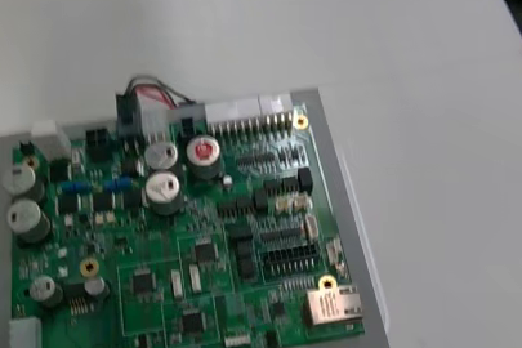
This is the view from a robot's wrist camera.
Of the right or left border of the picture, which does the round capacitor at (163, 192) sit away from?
right
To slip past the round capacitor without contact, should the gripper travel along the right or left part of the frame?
right
